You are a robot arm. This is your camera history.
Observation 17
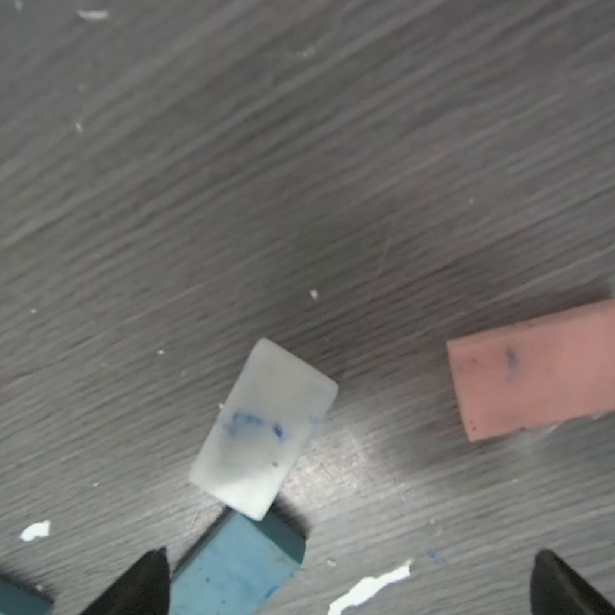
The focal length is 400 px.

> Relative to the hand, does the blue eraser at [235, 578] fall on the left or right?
For the blue eraser at [235, 578], it's left.
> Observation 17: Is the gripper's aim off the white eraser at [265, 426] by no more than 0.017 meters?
No.
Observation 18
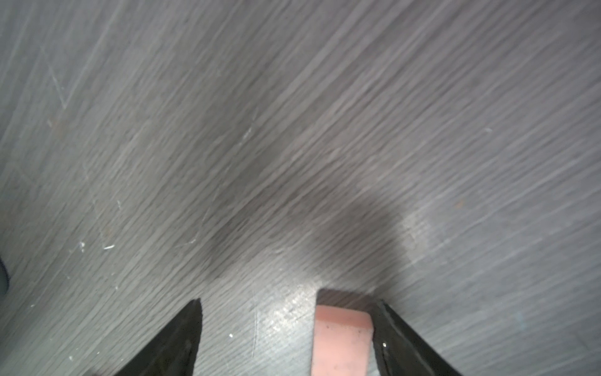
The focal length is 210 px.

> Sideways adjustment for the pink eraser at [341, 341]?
Approximately 0.02 meters right.
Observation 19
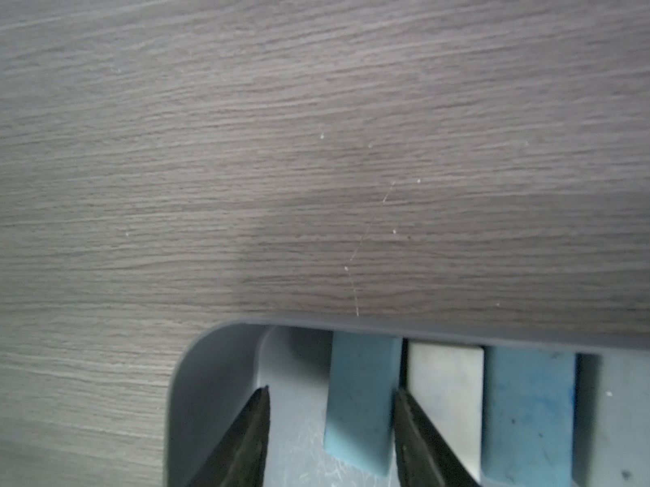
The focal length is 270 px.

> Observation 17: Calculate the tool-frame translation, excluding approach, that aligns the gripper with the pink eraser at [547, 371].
Move 0.05 meters right and 0.04 meters up to align with the pink eraser at [547, 371].
